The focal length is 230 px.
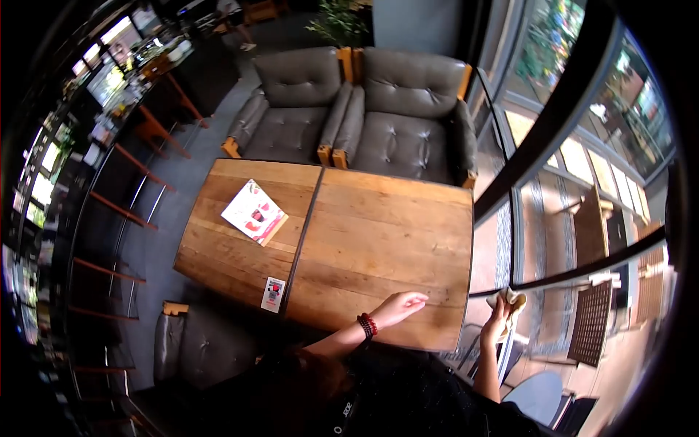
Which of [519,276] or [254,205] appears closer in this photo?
[519,276]

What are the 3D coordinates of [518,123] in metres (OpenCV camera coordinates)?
(1.412, -0.726, 1.245)

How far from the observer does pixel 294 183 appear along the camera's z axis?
2.930ft

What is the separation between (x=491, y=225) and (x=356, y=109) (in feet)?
4.446

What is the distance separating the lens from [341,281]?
720 mm

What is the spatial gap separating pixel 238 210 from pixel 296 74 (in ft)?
3.114

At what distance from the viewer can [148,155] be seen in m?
1.966

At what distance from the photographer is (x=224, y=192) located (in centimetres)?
95.2

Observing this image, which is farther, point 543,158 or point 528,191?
point 528,191

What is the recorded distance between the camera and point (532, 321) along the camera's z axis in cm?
120.7

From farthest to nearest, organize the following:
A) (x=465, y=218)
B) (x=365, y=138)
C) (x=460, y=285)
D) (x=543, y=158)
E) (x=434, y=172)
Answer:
(x=365, y=138), (x=434, y=172), (x=465, y=218), (x=460, y=285), (x=543, y=158)

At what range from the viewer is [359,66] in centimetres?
111.0

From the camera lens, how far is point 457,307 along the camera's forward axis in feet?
2.113

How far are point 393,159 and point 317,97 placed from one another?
0.603 m

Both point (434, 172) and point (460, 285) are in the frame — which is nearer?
point (460, 285)

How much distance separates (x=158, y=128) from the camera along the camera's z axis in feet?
5.306

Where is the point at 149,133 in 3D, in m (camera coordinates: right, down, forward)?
(-2.037, -0.876, 1.613)

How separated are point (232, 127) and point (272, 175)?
597mm

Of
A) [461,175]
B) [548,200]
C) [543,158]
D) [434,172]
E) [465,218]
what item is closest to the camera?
[543,158]

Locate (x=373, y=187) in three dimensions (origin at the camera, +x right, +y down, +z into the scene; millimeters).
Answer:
(126, -104, 840)

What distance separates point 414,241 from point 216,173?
0.938m

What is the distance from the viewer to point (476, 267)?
1.428 m

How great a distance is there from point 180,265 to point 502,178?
141.3 centimetres
